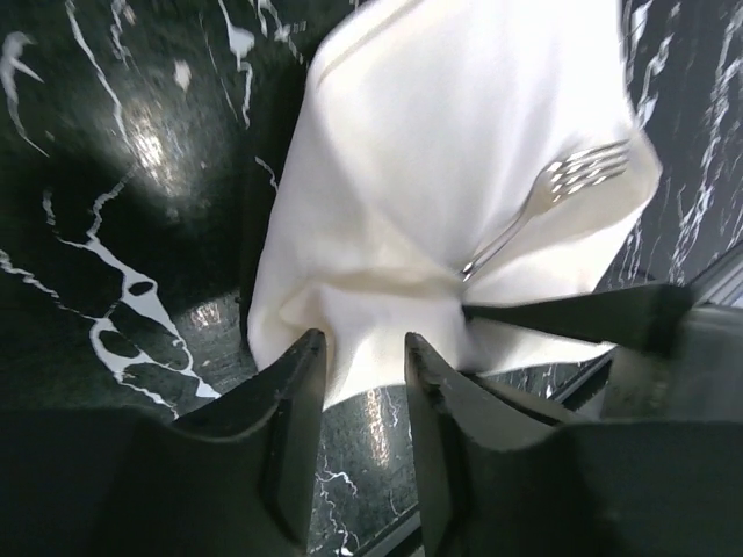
Input: Are you pointing at the napkin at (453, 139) closely enough that the miss is under 2 centimetres?
Output: no
Input: How far should I advance the hand so its fingertips are level with the silver fork? Use centimetres. Round it. Number only.
Output: 13
Input: Is the napkin still farther away than 5 centimetres along the line the tool tip is pointing?
Output: yes
Input: Is the gripper to the left of the silver fork in the image?
Output: yes
